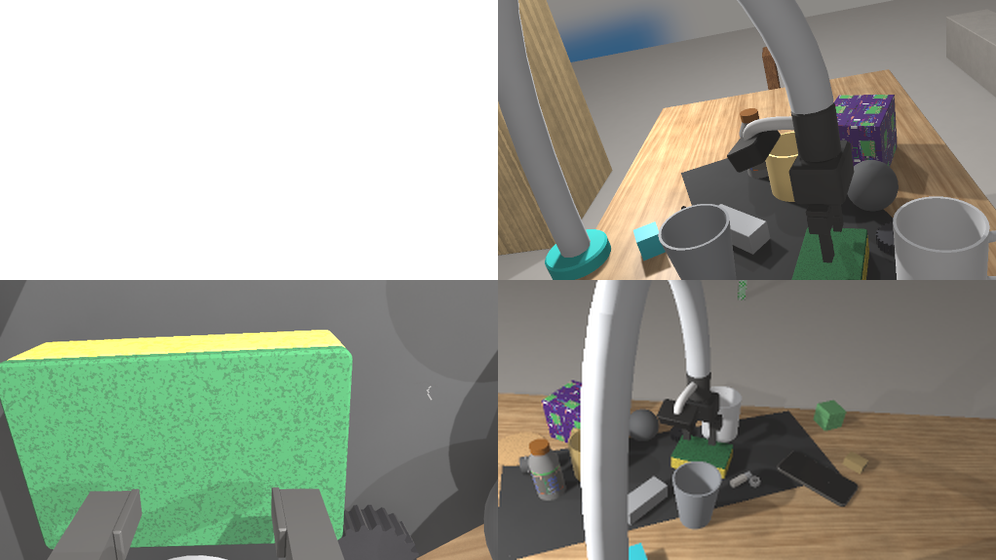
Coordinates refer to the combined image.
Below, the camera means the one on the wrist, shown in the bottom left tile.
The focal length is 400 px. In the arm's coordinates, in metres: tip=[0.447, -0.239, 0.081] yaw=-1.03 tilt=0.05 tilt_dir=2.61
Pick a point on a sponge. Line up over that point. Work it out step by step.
Sponge: pixel (182, 429)
Where the gripper would land: (211, 474)
Gap right in the picture ≈ -0.009 m
Gap up in the picture ≈ 0.017 m
Picture right, in the arm's axes = (cos(yaw), sin(yaw)) = (cos(-1.03), sin(-1.03)) = (0.515, -0.857)
Picture up, in the arm's axes = (-sin(yaw), cos(yaw)) = (0.857, 0.515)
Move = gap right × picture right + gap up × picture up = -0.009 × (0.515, -0.857) + 0.017 × (0.857, 0.515) = (0.010, 0.016) m
Goal = tip + move = (0.447, -0.239) + (0.010, 0.016) = (0.457, -0.223) m
Distance to move = √(0.010² + 0.016²) = 0.019 m
Already lined up (within 0.02 m)? 0.019 < 0.02, so yes
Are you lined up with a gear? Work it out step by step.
Gear: pixel (375, 536)
Where the gripper would land: (211, 474)
Gap right in the picture ≈ 0.067 m
Gap up in the picture ≈ -0.042 m
Picture right, in the arm's axes = (cos(yaw), sin(yaw)) = (cos(-1.03), sin(-1.03)) = (0.515, -0.857)
Picture up, in the arm's axes = (-sin(yaw), cos(yaw)) = (0.857, 0.515)
Move = gap right × picture right + gap up × picture up = 0.067 × (0.515, -0.857) + (-0.042) × (0.857, 0.515) = (-0.001, -0.079) m
Goal = tip + move = (0.447, -0.239) + (-0.001, -0.079) = (0.446, -0.318) m
Distance to move = √((-0.001)² + (-0.079)²) = 0.079 m
Lined up (within 0.02 m)? 0.079 ≥ 0.02, so no
